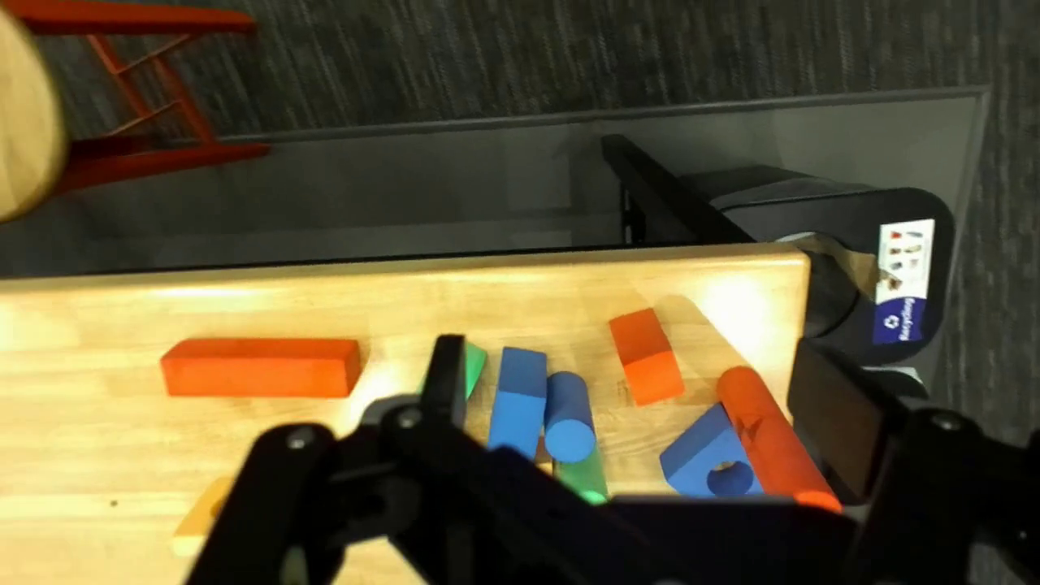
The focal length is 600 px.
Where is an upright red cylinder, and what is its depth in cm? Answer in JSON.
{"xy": [777, 444], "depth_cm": 40.2}
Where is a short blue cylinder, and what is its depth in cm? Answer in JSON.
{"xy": [567, 414], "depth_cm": 44.1}
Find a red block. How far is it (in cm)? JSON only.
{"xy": [648, 357], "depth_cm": 41.5}
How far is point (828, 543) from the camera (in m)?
0.086
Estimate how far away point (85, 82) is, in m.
1.332
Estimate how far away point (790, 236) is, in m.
0.931
